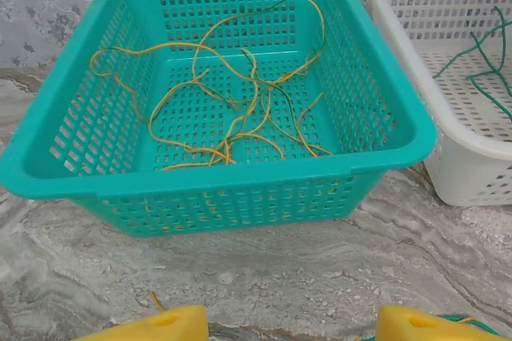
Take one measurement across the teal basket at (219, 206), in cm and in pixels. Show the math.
Real span ≈ 26.4 cm
Edges: (28, 109), (425, 109)
Span in the image = 425 - 28 = 397 px
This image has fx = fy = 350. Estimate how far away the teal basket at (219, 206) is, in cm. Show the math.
Distance = focal length * real span / span in the image = 350 * 26.4 / 397 = 23.3 cm
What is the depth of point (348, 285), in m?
0.261
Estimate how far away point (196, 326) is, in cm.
8.6
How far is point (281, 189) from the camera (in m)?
0.224
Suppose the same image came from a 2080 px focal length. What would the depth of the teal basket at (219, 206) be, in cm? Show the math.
Distance = focal length * real span / span in the image = 2080 * 26.4 / 397 = 138.3 cm
